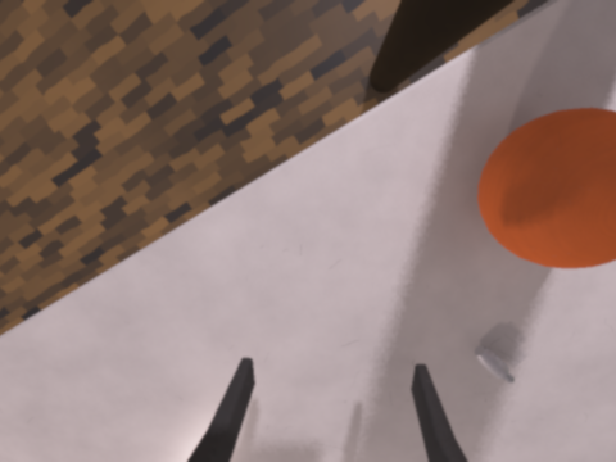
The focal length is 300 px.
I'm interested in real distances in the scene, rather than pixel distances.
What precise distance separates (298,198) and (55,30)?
48.66 inches

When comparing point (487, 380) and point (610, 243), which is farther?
point (487, 380)

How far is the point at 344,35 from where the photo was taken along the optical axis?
0.87 metres

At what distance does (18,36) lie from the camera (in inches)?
39.58

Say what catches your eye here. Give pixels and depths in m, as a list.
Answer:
- ball [578,188]: 0.091 m
- plug [493,363]: 0.179 m

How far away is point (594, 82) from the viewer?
13.0cm

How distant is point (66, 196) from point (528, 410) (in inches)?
55.88

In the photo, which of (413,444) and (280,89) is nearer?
(413,444)

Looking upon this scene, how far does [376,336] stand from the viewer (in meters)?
0.20

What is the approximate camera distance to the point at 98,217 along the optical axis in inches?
46.66

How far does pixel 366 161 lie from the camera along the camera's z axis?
0.16 meters

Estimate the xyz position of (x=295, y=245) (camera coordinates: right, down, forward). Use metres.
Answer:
(-0.005, 0.009, 0.181)

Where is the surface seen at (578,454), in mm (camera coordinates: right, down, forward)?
(209, 172, 209)

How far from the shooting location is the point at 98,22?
958 mm

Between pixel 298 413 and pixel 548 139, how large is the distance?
0.23 meters

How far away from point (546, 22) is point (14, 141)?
148.3 cm

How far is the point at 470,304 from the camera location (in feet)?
0.59

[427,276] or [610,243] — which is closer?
[610,243]
